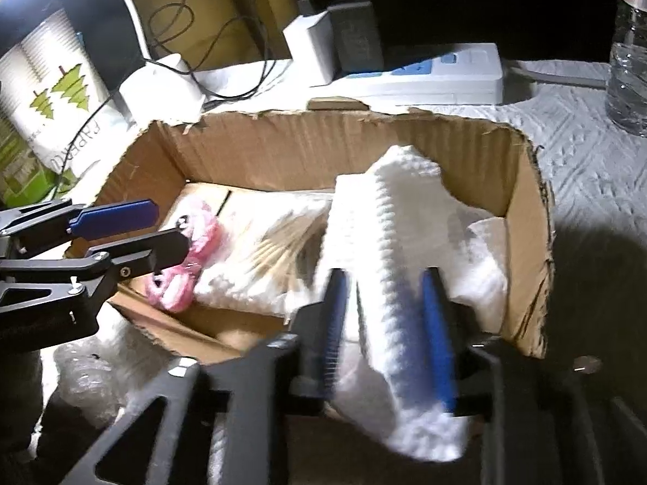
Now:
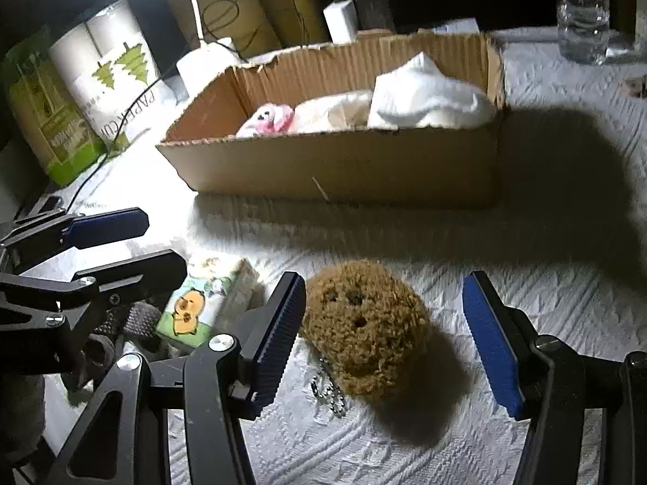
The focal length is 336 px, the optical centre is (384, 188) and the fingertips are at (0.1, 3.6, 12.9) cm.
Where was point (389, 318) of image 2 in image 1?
out of view
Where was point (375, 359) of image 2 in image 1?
out of view
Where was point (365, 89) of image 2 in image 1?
[324, 187]
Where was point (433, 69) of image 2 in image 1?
[426, 174]
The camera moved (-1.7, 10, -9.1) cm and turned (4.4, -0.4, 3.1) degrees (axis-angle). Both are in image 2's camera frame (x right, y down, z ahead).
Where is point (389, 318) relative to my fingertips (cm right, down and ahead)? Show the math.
Same point in image 1: out of view, so can't triangulate
Estimated depth ≈ 13.5 cm
Right of the camera ≈ 0.2 cm
Down from the camera ≈ 5.5 cm
Offset = (right, down, depth) - fingertips = (0.2, 5.5, 13.5) - (0.1, 3.6, 12.9) = (0.1, 1.9, 0.6) cm
Between the fingers? no
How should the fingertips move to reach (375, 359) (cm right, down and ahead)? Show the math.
Same point in image 1: out of view, so can't triangulate
Estimated depth ≈ 12.5 cm
Right of the camera ≈ -0.4 cm
Down from the camera ≈ 7.0 cm
Offset = (right, down, depth) - fingertips = (-0.4, 7.0, 12.5) - (0.1, 3.6, 12.9) = (-0.5, 3.4, -0.4) cm
Between the fingers? no
